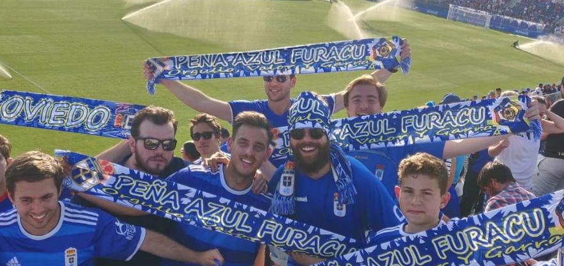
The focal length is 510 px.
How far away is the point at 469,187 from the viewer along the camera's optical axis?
25.9 feet

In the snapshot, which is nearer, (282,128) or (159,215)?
(159,215)

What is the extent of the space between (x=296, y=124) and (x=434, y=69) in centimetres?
2467

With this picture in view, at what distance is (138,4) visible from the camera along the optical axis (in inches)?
1422

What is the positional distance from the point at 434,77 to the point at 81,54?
16.5m

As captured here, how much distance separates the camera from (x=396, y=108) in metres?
19.8

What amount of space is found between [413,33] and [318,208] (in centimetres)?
3605

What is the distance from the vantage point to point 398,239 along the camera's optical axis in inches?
148

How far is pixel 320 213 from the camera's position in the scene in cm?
416

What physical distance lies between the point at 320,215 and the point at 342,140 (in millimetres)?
1321

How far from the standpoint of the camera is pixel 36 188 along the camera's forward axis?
135 inches

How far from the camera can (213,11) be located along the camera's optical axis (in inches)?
1402

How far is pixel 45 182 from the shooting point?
348cm

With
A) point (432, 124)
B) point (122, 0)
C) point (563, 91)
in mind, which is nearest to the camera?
point (432, 124)

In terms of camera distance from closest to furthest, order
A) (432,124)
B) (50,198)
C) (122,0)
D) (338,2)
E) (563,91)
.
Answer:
(50,198) → (432,124) → (563,91) → (122,0) → (338,2)

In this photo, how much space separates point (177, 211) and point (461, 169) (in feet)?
17.2

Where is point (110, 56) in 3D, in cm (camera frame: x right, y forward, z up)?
(-731, 2168, 328)

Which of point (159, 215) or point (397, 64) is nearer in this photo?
point (159, 215)

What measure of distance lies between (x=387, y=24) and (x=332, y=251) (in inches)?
1508

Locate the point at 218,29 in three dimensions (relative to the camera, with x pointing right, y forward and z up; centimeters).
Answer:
(-368, 2983, 600)

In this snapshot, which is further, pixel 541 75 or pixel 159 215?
pixel 541 75

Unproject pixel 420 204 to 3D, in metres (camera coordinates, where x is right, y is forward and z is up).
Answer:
(0.99, 3.76, -0.51)

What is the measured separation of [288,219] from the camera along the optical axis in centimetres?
391
